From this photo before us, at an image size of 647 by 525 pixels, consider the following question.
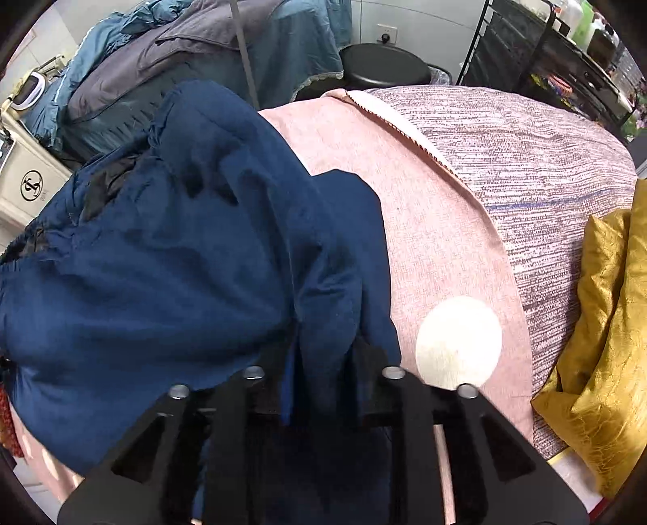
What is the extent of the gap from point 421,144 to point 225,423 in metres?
0.221

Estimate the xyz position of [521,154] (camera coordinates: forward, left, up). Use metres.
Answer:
(0.175, -0.207, 0.112)

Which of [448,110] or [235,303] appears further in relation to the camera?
[448,110]

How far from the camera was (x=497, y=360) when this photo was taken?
0.133m

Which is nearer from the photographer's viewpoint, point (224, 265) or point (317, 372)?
point (317, 372)

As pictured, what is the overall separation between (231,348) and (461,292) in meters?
0.155

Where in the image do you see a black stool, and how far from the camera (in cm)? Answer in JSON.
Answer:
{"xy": [384, 69], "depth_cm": 63.7}

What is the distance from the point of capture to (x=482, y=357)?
0.137m

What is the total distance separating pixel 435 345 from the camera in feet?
0.483

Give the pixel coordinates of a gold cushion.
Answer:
[607, 343]

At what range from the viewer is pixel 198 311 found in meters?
0.137

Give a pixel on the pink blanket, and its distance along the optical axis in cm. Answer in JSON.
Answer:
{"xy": [437, 242], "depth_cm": 16.6}

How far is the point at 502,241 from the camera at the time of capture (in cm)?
15.2

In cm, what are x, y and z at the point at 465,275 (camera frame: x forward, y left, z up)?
(15.5, -10.3, -0.9)

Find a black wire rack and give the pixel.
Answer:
(566, 61)

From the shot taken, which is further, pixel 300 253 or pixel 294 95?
pixel 294 95

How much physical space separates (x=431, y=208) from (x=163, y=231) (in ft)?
0.656

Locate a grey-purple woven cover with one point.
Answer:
(546,170)

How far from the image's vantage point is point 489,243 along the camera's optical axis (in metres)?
0.156

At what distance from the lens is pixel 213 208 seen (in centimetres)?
15.2

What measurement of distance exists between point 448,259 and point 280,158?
0.131 meters

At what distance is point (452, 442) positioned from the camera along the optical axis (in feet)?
0.170
